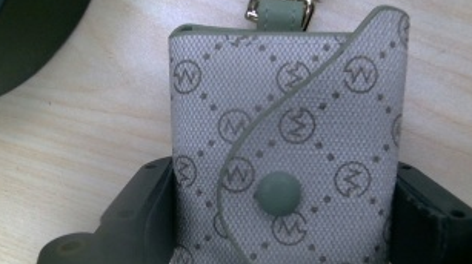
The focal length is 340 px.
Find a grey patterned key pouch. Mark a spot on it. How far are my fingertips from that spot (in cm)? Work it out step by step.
Where the fingertips would meet: at (270, 178), depth ≈ 11.2 cm
Grey patterned key pouch: at (288, 95), depth ≈ 7.5 cm
Forward = object depth - fingertip depth = 7.5 - 11.2 = -3.7 cm
Right of the fingertips ≈ 0.1 cm
Down from the fingertips ≈ -2.1 cm
Distance = √(forward² + right² + down²) = √((-3.7)² + 0.1² + (-2.1)²) = 4.3 cm
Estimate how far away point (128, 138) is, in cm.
11.7
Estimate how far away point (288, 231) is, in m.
0.079
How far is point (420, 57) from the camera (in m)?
0.106
